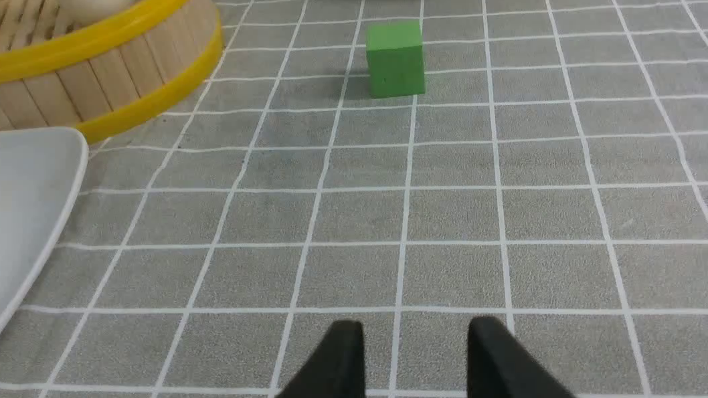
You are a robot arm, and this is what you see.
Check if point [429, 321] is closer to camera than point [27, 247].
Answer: Yes
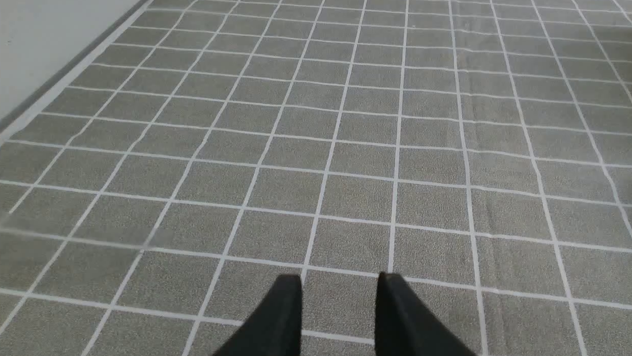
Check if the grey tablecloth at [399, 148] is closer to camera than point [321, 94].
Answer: Yes
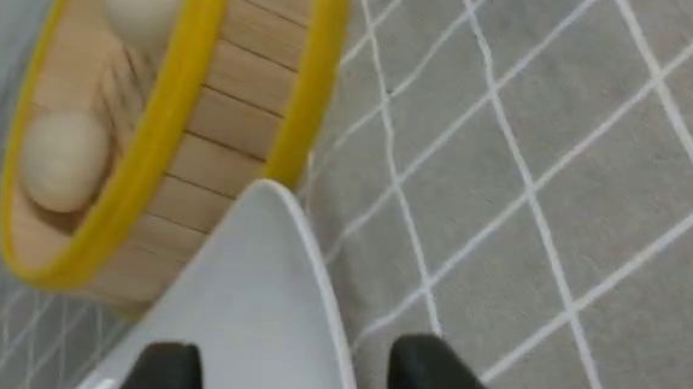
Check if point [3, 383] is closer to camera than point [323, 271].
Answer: No
